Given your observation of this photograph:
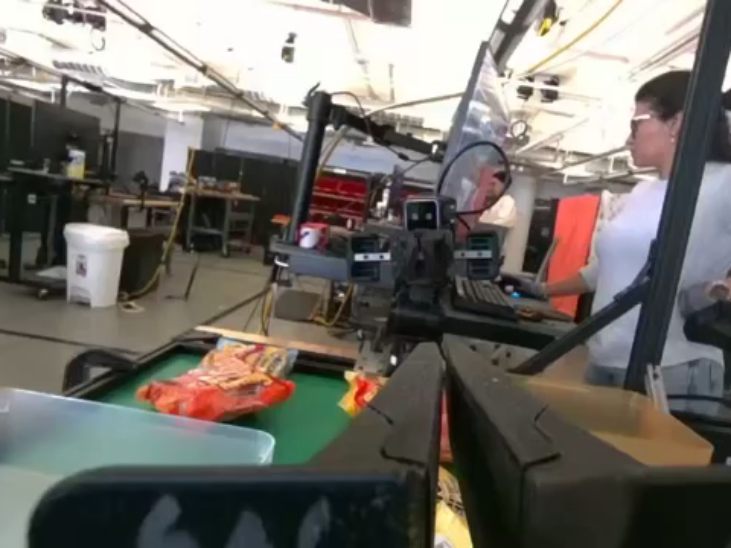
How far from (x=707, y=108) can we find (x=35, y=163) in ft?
18.15

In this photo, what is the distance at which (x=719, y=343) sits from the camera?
84.5cm

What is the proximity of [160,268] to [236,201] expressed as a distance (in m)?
1.17

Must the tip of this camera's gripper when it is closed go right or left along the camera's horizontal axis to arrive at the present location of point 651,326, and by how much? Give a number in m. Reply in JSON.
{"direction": "right", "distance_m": 0.416}

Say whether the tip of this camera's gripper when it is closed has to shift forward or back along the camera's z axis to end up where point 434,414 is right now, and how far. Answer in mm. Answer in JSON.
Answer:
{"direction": "back", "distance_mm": 37}

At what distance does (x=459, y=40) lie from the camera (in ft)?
15.22

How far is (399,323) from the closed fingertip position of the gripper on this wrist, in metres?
0.64

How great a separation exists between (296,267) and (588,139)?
4.51m

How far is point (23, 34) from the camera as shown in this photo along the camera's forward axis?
5.25m

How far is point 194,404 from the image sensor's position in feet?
1.79

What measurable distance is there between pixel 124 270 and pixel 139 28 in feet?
8.58

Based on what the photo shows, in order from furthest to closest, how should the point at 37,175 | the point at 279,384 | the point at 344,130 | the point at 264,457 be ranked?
the point at 37,175 > the point at 344,130 > the point at 279,384 > the point at 264,457

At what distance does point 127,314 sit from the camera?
13.819ft

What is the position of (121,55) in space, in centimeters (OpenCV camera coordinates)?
(-259.1, -232.6, 541.8)

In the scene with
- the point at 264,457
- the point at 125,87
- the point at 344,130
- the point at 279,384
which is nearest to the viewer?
the point at 264,457

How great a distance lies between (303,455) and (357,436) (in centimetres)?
49.5

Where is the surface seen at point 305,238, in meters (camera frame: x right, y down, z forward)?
(-0.150, -0.090, 1.266)

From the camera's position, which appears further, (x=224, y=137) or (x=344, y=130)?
(x=224, y=137)

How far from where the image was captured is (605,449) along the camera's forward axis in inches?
2.36

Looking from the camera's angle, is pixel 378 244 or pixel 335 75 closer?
pixel 378 244

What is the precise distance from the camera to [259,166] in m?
5.84

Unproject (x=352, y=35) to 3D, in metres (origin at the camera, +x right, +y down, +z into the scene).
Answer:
(-0.127, -2.492, 5.184)

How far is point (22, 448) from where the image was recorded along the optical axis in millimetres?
447

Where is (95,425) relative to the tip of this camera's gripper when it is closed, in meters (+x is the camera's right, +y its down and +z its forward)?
(-0.250, 0.111, 0.329)

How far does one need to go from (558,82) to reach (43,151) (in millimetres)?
5009

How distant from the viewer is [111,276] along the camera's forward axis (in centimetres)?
438.9

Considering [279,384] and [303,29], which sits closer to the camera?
[279,384]
